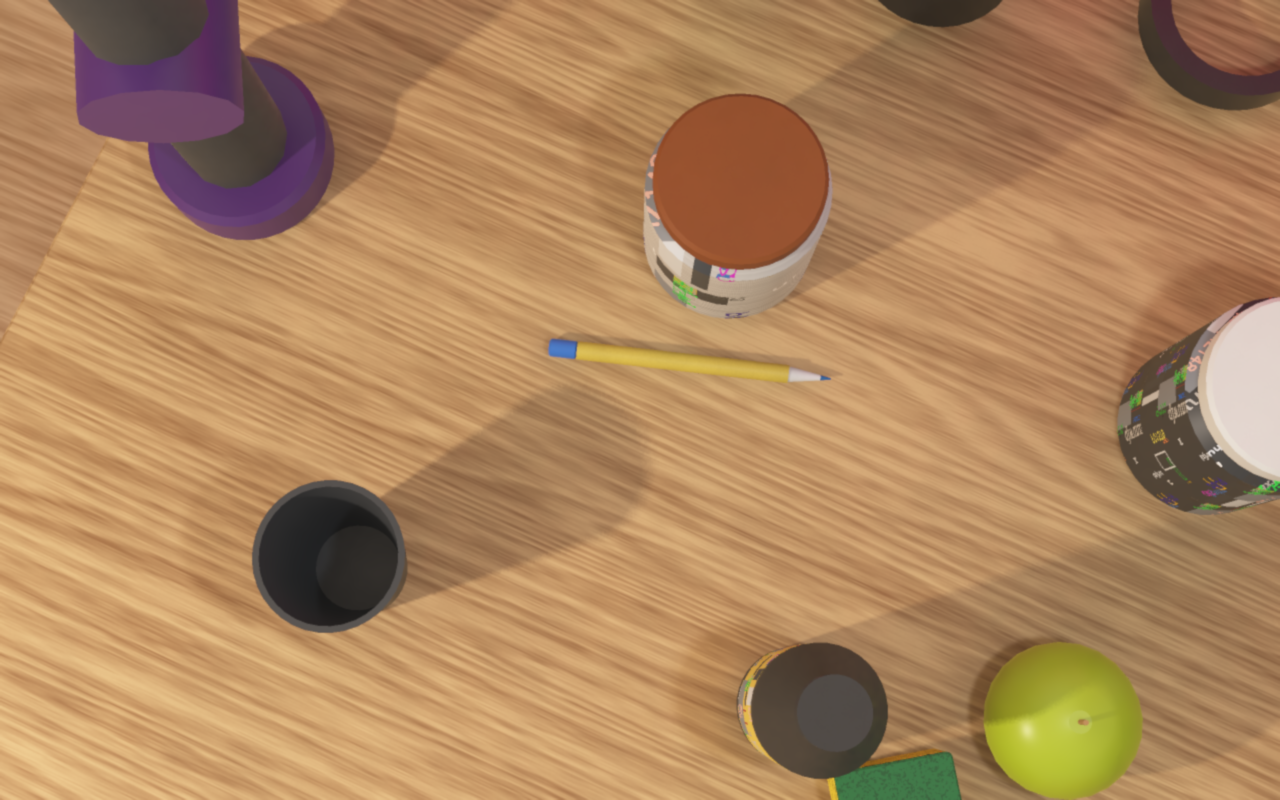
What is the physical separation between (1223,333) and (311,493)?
1.336 ft

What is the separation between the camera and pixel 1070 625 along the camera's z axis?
870 millimetres

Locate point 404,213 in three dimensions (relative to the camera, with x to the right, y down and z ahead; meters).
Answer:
(-0.121, -0.095, 0.901)

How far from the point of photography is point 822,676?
0.694 meters

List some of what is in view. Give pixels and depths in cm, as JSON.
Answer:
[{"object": "jar", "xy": [735, 205], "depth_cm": 78.7}, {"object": "bottle", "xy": [813, 709], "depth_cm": 69.2}]

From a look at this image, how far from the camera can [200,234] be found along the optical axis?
0.899 m

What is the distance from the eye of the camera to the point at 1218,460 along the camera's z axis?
2.515 feet

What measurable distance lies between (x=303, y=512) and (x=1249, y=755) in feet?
1.549

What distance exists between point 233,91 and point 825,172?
26.1 centimetres

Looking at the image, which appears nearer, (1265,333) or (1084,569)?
(1265,333)

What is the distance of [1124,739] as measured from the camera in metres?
0.801

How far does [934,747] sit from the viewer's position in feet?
2.823

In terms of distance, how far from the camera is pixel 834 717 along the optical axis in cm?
69.1

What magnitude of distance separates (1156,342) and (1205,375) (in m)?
0.139

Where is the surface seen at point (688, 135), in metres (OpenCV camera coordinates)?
(0.022, -0.119, 0.792)

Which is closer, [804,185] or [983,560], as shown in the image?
[804,185]

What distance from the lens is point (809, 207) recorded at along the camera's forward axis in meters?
0.787

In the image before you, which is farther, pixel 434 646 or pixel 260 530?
pixel 434 646
